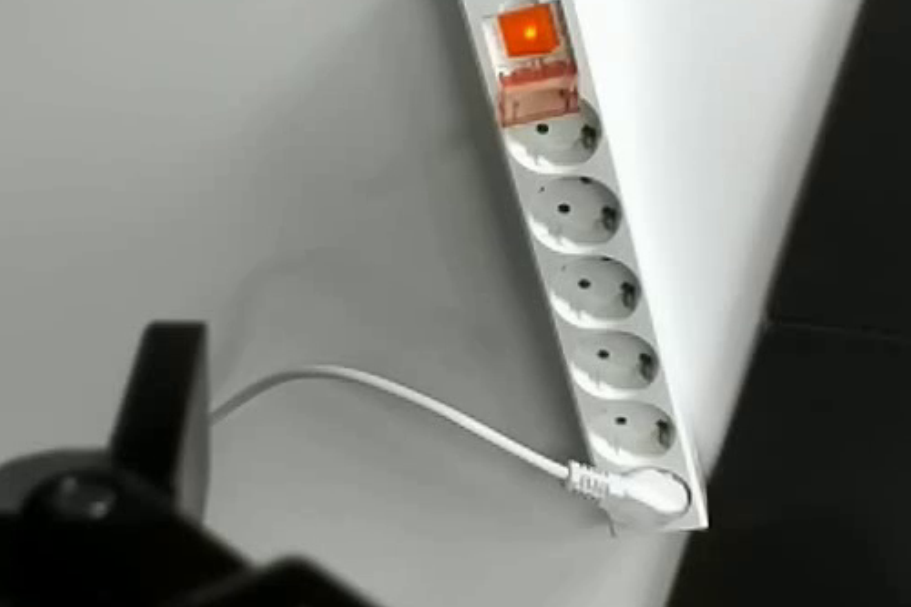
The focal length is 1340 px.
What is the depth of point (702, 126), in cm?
60.2
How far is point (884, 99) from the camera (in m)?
0.581
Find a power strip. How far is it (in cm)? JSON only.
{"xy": [545, 110], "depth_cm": 56.4}
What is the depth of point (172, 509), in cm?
11.6
